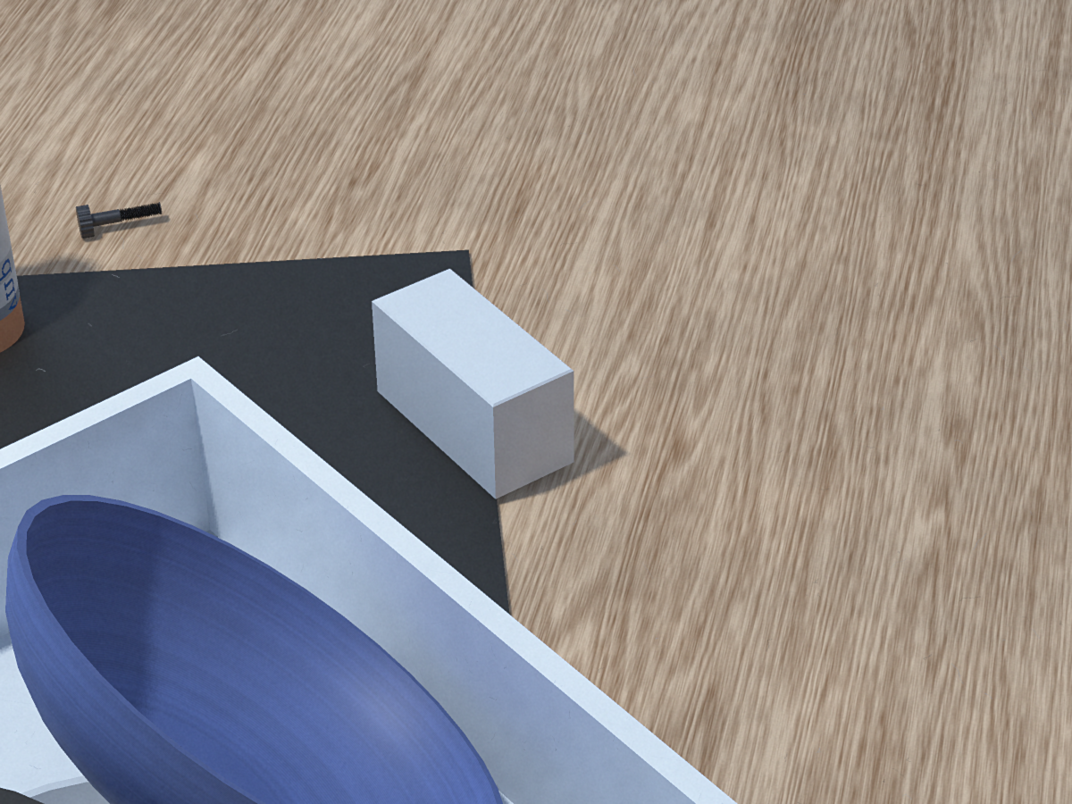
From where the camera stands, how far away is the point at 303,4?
4.074 feet

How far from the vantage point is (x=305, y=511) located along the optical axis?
84.0cm

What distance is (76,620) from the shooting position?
0.753m

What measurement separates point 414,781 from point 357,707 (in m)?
0.035

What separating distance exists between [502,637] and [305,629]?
0.078 m

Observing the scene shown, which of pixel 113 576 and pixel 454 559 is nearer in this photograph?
pixel 113 576

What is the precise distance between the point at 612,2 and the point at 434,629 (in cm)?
52.8

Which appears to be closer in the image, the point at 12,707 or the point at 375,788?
the point at 375,788

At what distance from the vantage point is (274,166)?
1.122 m

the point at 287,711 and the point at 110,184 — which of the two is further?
the point at 110,184

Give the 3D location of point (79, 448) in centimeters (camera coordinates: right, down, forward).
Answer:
(-16.0, 1.6, 85.2)

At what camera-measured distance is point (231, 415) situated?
33.69 inches

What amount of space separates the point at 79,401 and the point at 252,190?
167 mm

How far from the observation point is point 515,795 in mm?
801

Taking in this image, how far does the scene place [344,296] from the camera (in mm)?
1037

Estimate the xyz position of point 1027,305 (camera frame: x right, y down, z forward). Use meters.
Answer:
(0.209, -0.041, 1.031)

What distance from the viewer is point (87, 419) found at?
85.2 cm
